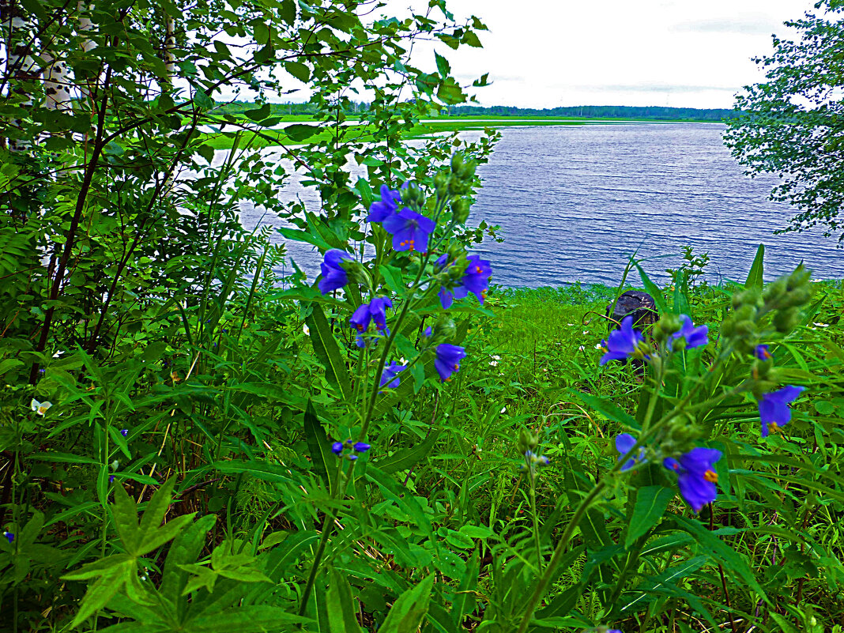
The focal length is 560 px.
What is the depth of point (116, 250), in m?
0.54
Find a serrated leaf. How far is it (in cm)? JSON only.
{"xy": [327, 350], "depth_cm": 38.9}
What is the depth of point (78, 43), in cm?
43.0
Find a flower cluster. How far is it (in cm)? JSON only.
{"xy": [444, 276], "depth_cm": 29.9}
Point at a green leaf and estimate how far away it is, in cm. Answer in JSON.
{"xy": [721, 553], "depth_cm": 28.9}
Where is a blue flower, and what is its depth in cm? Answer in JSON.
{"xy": [695, 475], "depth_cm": 24.4}
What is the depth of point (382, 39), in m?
0.51
